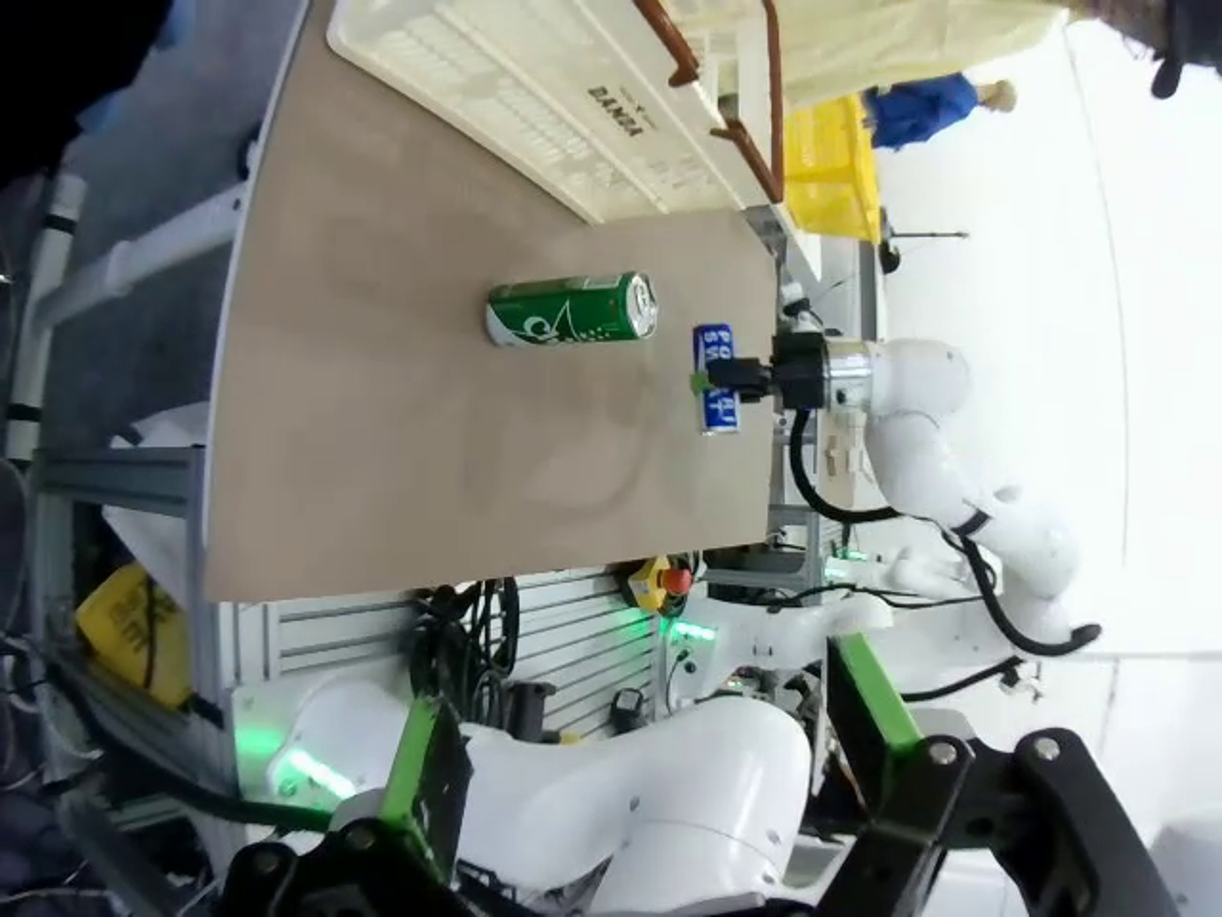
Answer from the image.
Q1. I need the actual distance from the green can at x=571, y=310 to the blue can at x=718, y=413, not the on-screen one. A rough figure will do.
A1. 36 cm.

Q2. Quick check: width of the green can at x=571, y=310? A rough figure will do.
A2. 5 cm.

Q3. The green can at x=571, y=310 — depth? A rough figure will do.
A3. 51 cm.

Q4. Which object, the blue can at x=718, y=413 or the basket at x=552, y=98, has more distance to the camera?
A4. The blue can.

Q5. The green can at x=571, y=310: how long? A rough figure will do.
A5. 14 cm.

